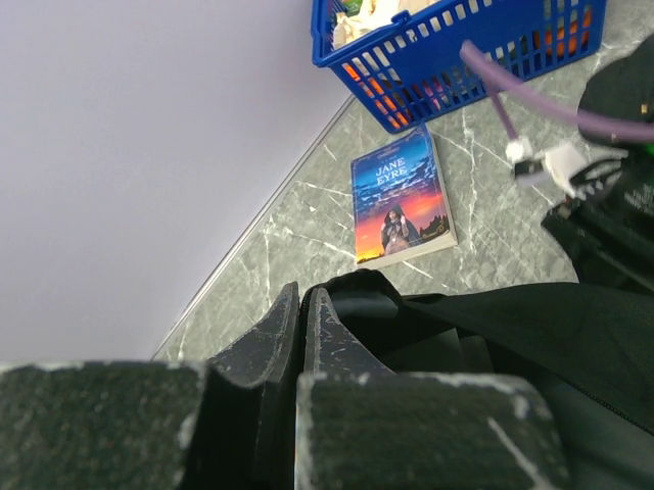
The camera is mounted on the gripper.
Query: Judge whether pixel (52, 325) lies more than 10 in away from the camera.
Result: yes
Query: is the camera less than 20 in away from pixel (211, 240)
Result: no
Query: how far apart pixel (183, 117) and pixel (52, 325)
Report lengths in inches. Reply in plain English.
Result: The distance from pixel (183, 117) to pixel (52, 325) is 16.3 in.
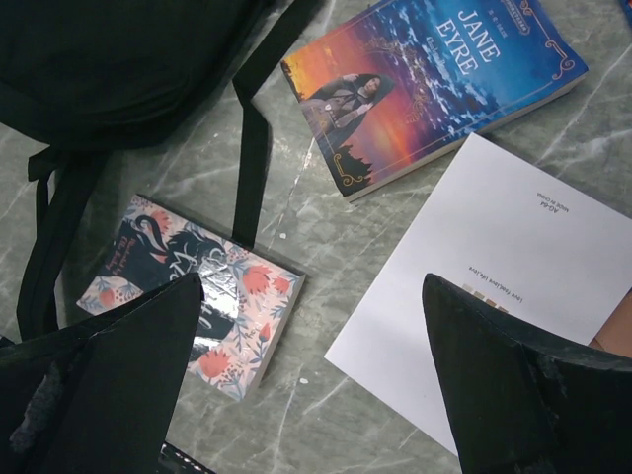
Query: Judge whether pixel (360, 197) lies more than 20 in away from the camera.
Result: no
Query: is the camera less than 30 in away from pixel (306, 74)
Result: yes
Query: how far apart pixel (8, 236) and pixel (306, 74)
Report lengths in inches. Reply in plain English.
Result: The distance from pixel (8, 236) to pixel (306, 74) is 16.3 in.
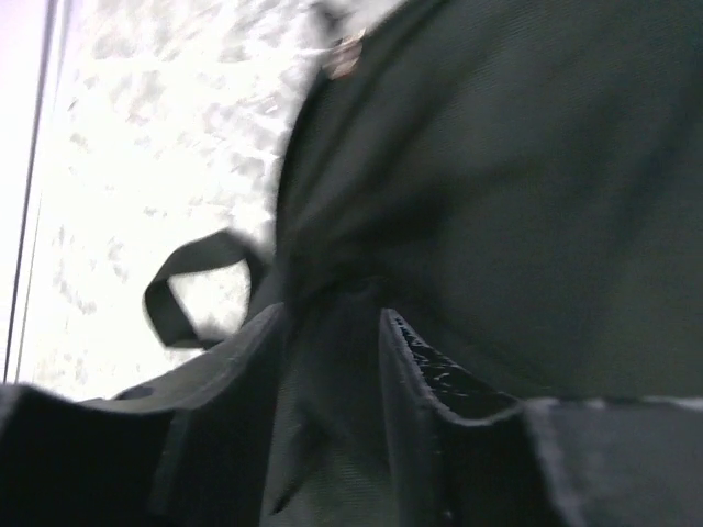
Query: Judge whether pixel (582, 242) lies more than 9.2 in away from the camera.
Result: no
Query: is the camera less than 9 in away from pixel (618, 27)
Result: yes
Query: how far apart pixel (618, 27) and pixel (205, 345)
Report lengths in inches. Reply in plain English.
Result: The distance from pixel (618, 27) to pixel (205, 345) is 11.8 in.
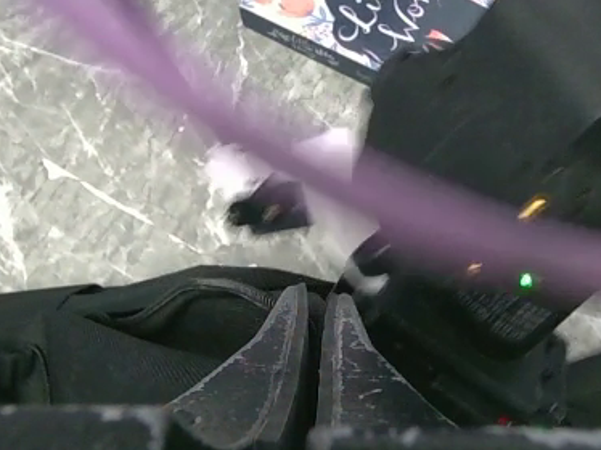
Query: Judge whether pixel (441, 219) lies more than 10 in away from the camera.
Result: no
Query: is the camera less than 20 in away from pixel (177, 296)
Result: yes
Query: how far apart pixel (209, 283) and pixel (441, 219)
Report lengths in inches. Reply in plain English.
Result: The distance from pixel (209, 283) to pixel (441, 219) is 9.5 in.
